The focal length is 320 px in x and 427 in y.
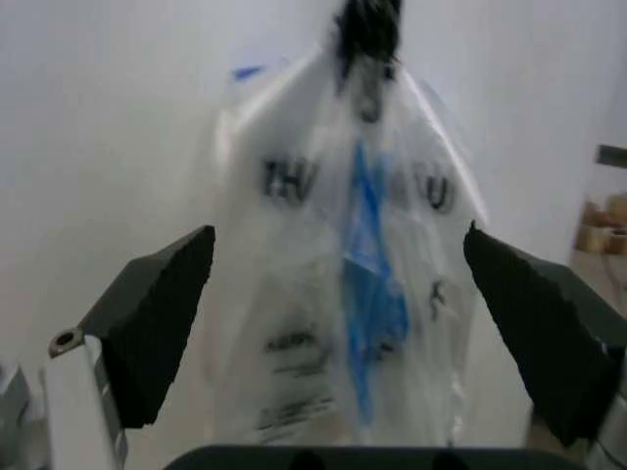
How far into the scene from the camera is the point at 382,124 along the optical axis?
0.368m

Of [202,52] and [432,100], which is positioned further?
[432,100]

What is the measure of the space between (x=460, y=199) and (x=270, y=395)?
28.9cm

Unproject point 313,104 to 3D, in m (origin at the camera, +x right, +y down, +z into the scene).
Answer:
(0.003, -0.106, 0.340)

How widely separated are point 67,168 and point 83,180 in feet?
0.049

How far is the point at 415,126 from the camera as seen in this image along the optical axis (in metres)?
0.381

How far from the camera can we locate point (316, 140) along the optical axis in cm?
35.0

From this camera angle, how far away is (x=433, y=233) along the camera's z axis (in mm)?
399

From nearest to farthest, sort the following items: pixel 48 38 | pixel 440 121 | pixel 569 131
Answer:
pixel 48 38
pixel 440 121
pixel 569 131

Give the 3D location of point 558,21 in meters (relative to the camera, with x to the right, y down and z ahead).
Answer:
(0.376, -0.245, 0.480)

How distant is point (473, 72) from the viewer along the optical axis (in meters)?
0.443

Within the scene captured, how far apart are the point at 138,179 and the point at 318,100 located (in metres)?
0.197

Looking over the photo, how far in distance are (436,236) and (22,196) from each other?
44.0 centimetres

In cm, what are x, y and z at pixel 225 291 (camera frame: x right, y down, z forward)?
(-9.0, 4.4, 33.5)

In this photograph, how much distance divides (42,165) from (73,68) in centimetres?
7.4

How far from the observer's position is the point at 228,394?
0.351m

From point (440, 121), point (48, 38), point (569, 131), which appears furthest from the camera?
point (569, 131)

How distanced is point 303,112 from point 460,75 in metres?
0.248

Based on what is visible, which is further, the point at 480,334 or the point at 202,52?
the point at 480,334

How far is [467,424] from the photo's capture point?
59.7 centimetres

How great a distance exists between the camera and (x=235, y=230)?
1.069 feet

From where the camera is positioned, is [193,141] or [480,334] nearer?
[193,141]

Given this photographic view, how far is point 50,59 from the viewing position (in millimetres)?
280
